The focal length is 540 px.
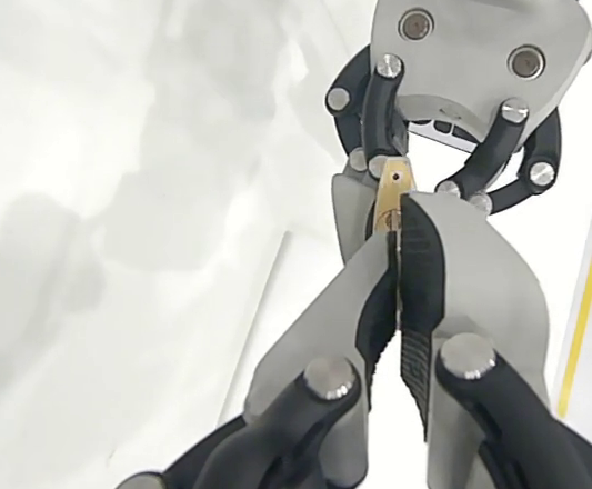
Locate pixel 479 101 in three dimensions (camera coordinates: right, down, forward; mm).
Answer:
(67, -52, 184)

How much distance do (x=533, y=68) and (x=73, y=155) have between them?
0.705 ft

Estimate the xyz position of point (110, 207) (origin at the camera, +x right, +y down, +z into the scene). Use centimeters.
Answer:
(-9.2, -1.9, 28.1)

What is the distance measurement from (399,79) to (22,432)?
9.48 inches

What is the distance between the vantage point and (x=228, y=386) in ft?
1.062

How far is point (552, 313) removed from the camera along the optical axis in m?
0.521

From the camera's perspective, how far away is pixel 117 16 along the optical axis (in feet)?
0.898

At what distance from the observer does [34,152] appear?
262mm

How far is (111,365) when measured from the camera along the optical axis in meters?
0.288

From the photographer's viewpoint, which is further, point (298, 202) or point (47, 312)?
point (298, 202)

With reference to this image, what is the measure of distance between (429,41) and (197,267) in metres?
0.181

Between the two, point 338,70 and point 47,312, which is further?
point 338,70

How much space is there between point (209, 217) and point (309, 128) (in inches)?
3.48

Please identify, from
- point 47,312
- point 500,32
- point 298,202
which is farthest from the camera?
point 298,202

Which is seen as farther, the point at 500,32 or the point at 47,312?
the point at 47,312

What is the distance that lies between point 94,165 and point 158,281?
69 millimetres

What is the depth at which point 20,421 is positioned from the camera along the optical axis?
0.268 m

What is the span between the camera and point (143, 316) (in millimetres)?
295

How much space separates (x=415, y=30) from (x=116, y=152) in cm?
16.5

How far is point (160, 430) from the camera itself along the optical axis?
304 mm

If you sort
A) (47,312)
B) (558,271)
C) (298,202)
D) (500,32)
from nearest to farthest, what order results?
(500,32) < (47,312) < (298,202) < (558,271)

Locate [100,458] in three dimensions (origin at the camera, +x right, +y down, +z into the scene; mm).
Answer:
(-101, 111, 288)

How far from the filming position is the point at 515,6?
0.178m
